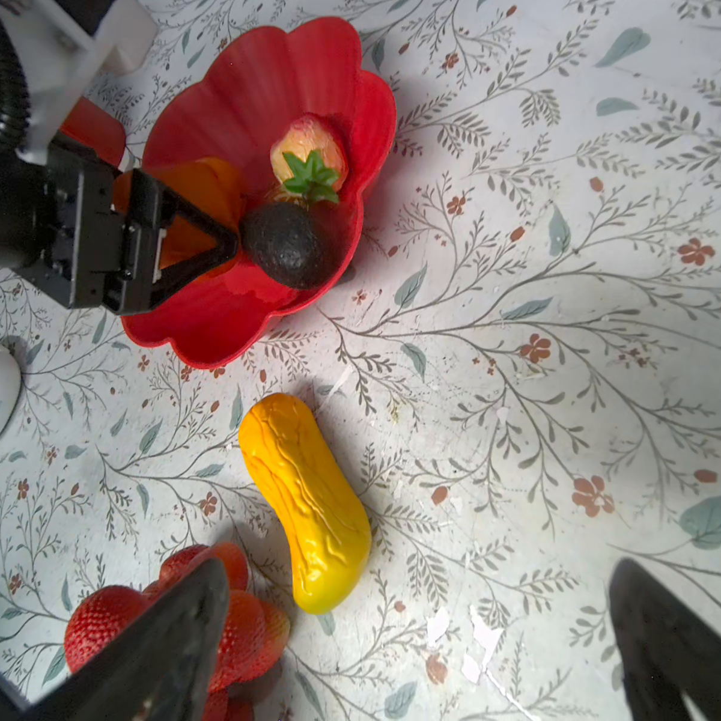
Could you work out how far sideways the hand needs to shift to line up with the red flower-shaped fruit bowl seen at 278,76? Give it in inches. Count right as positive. -4.3
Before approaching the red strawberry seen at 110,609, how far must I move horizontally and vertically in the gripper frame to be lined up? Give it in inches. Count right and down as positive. -5.7, 4.0
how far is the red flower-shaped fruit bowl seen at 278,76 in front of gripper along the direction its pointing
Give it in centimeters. 32.0
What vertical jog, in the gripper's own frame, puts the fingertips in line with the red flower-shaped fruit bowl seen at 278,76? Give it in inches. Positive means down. -4.9
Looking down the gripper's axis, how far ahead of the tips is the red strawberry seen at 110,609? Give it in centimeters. 5.9
